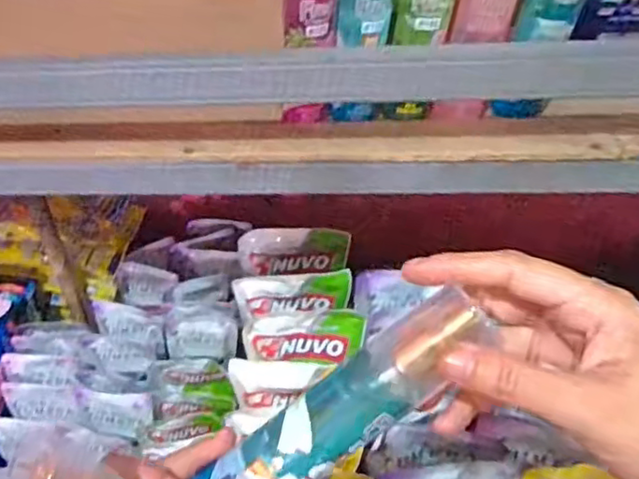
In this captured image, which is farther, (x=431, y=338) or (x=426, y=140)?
(x=426, y=140)

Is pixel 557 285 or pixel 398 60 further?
pixel 398 60

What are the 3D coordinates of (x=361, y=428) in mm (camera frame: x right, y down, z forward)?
(18, 85, 280)

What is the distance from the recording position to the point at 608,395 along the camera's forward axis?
253 mm

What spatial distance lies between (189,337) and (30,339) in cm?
19.2

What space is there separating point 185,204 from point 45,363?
12.15 inches

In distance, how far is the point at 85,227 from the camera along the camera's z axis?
73.1 cm

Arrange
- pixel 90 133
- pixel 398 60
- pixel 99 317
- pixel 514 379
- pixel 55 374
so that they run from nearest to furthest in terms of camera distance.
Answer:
pixel 514 379, pixel 398 60, pixel 90 133, pixel 55 374, pixel 99 317

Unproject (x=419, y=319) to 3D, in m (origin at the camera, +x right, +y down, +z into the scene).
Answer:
(0.042, 0.035, 0.282)

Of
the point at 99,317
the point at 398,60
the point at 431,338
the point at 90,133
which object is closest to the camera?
the point at 431,338

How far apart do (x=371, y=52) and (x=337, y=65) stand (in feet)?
0.08

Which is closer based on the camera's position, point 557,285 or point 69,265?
point 557,285

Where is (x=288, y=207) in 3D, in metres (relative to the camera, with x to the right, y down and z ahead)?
(-0.050, -0.047, 0.932)

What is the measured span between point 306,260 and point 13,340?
0.36 meters

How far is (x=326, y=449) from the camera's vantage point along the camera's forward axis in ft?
0.92

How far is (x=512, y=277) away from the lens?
27.5 cm

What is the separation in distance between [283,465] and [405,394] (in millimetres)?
64

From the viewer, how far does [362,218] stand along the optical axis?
0.97 metres

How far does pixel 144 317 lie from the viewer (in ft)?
2.38

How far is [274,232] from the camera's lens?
0.74 meters

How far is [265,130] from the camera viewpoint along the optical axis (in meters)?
0.52

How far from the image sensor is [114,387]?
663mm

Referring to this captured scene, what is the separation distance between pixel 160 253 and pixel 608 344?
2.005 feet
